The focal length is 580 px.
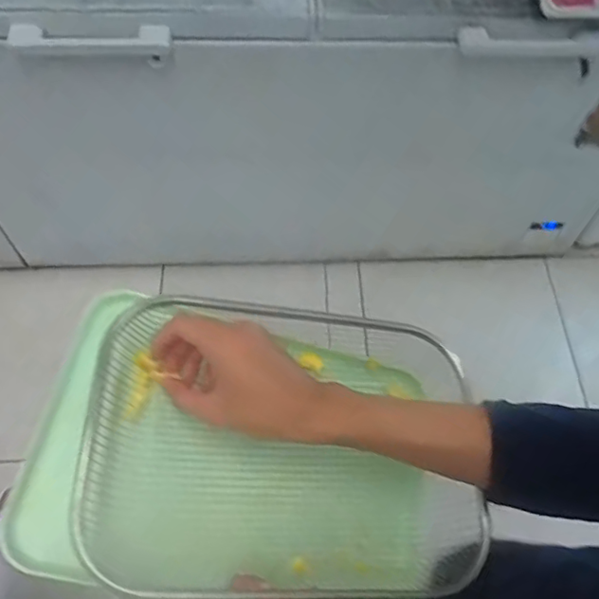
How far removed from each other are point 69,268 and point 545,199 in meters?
1.434

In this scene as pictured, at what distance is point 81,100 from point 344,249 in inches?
33.79

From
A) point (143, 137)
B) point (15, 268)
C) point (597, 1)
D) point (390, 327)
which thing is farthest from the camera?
point (15, 268)

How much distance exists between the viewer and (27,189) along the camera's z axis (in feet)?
4.901

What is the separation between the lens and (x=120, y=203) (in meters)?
1.601

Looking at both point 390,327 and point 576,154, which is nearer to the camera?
point 390,327

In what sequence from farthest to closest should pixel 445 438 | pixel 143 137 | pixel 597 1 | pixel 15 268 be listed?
1. pixel 15 268
2. pixel 143 137
3. pixel 597 1
4. pixel 445 438

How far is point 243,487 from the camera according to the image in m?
0.458

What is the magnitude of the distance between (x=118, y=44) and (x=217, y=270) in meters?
0.814

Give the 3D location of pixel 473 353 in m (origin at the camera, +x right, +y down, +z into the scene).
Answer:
(0.562, 0.177, 1.843)

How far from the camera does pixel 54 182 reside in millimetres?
1481

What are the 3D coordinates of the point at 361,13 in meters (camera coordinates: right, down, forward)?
(0.116, -0.530, 1.086)

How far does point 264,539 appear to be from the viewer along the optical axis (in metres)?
0.438

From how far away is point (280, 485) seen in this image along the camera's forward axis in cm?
46.6

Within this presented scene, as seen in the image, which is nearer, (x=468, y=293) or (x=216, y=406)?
(x=216, y=406)

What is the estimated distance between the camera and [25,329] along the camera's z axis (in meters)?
1.777

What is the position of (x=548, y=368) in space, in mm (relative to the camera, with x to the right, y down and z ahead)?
(822, 228, 1878)

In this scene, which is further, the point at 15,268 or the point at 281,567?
the point at 15,268

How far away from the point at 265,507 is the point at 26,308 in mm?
1544

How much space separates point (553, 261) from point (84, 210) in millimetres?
1442

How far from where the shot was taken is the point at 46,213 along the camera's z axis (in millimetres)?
1581

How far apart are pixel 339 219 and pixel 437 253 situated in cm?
39.3

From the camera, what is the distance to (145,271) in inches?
70.88
